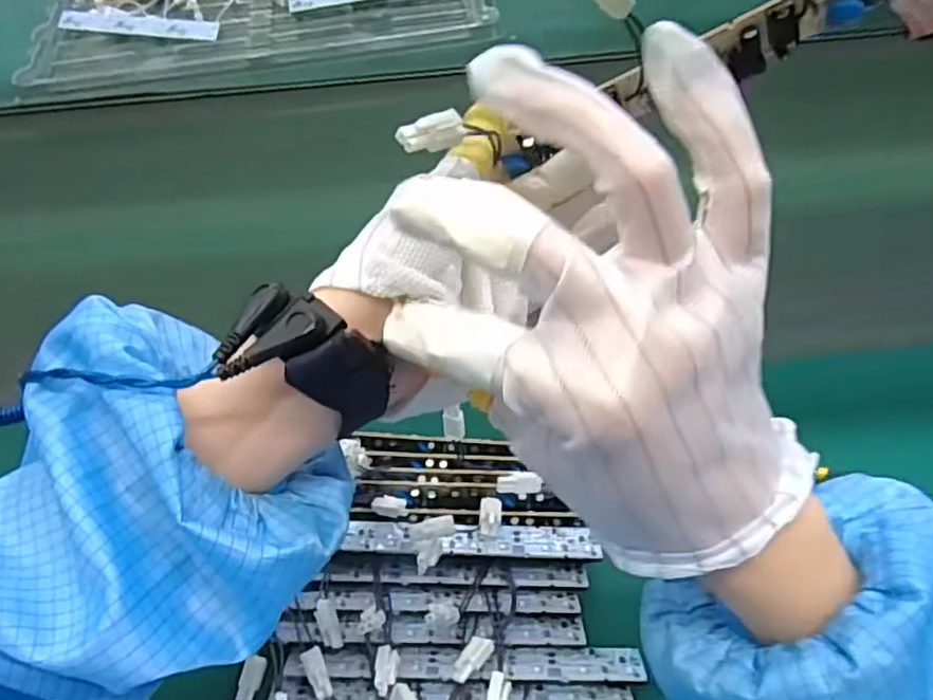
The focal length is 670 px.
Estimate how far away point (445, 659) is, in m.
0.352
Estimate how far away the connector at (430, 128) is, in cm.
22.4
